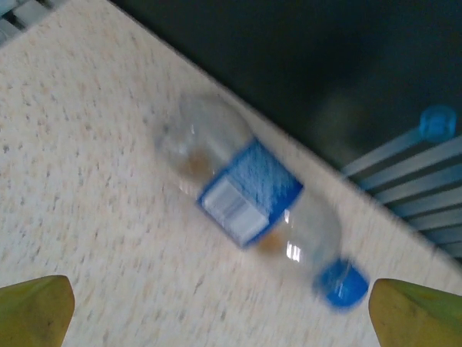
> Which side of the photo, bottom or top, should a crop start from so that the blue cap at pixel (341, 284) disappears before the bottle at pixel (276, 217)?
bottom
> With a gradient filter shading the upper part of the frame, which of the blue cap at pixel (341, 284) or the bottle at pixel (276, 217) receives heavier shading?
the bottle
